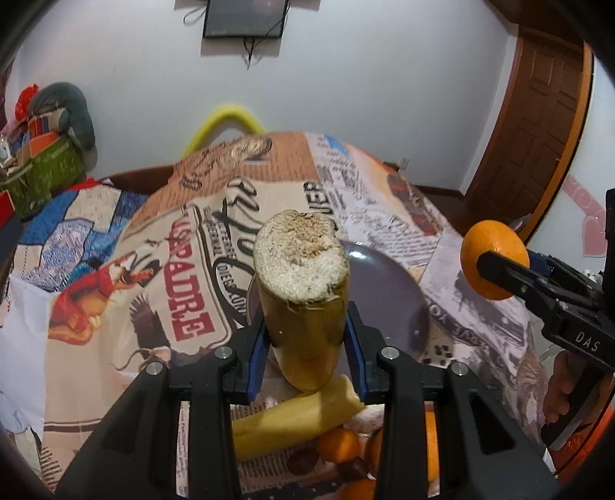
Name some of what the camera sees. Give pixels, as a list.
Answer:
- wooden door (538, 127)

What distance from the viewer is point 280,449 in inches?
4.48

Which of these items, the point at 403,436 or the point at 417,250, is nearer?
the point at 403,436

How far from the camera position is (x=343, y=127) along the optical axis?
1335mm

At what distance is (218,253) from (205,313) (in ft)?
0.295

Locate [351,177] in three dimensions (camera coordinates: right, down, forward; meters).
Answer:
(0.095, -0.158, 0.503)

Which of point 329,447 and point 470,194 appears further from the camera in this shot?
point 470,194

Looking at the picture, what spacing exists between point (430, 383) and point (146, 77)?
1478 mm

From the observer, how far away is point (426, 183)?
1847 mm

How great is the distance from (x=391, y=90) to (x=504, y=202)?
52.48 inches

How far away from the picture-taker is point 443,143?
5.169 ft

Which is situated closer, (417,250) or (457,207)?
(417,250)

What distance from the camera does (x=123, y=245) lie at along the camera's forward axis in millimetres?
319

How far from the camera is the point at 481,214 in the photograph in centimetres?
174.9

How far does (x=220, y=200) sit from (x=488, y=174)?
224.0 cm

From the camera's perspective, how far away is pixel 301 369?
0.098m

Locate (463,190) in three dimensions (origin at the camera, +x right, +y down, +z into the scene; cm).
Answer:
(154.5, -57.8, 194.4)

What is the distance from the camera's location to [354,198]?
456mm
